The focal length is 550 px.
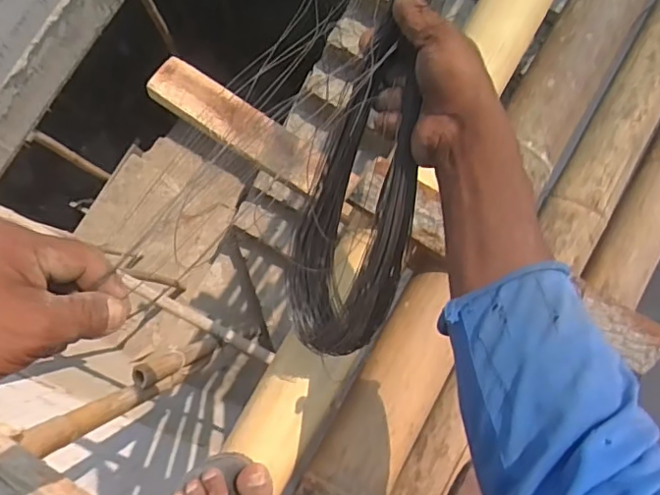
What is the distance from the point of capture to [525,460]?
0.298 metres

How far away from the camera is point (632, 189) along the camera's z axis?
0.694 metres

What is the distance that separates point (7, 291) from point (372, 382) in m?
0.383

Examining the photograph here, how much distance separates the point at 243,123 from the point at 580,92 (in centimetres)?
39.7

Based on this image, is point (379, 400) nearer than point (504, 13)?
Yes

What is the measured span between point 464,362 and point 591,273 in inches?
15.16

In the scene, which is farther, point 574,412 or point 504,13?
point 504,13

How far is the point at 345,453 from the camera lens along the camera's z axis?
55.0 centimetres

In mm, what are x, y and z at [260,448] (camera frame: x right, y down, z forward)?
(-67, 196, 538)

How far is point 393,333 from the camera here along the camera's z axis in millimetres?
582

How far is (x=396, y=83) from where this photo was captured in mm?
415

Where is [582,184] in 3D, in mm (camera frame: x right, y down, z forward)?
(288, -72, 636)

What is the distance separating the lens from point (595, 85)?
66.2 centimetres

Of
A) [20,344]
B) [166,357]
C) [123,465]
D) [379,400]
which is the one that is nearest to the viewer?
[20,344]

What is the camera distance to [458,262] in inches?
14.31

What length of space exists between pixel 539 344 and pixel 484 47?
435mm

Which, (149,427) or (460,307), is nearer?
(460,307)

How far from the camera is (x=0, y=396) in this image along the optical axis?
7.721 ft

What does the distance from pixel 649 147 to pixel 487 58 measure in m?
0.259

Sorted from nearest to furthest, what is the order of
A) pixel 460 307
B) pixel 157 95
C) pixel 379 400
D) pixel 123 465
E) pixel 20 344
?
pixel 20 344 < pixel 460 307 < pixel 379 400 < pixel 157 95 < pixel 123 465

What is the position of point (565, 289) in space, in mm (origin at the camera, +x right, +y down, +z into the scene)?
(138, 25, 328)

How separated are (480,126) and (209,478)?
15.23 inches

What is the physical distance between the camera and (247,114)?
0.648 metres
